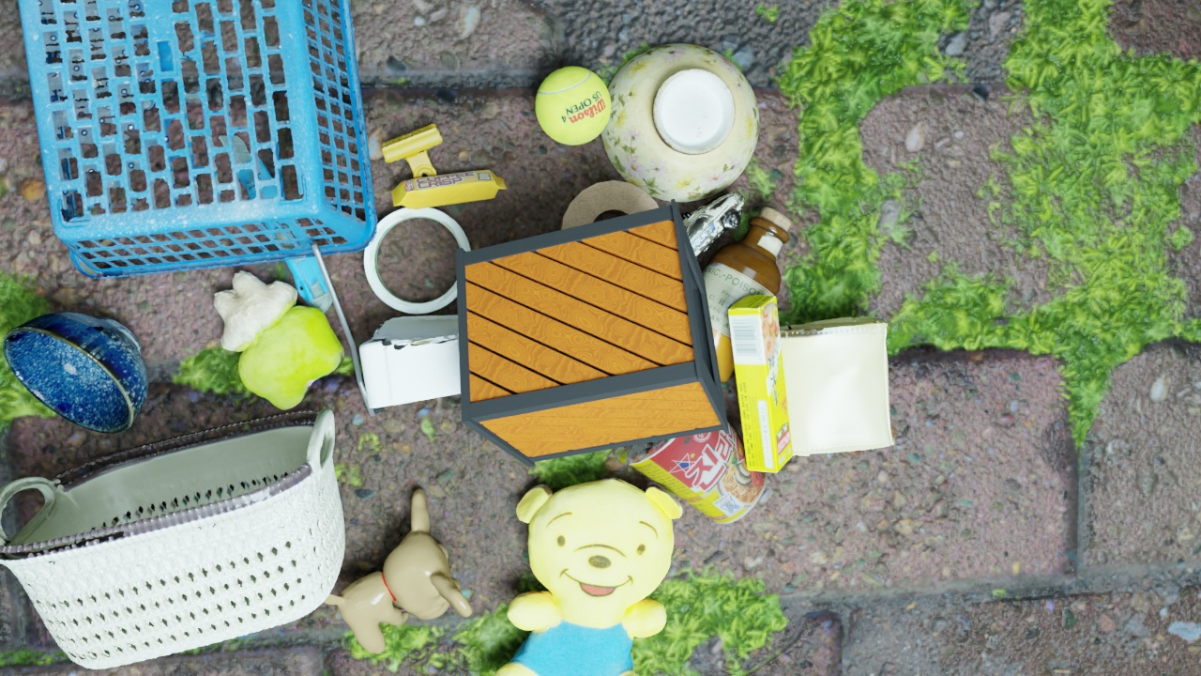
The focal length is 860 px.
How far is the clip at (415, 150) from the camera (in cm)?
75.1
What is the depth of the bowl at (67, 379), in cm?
71.3
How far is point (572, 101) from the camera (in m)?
0.71
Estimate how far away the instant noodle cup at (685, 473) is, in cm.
77.0
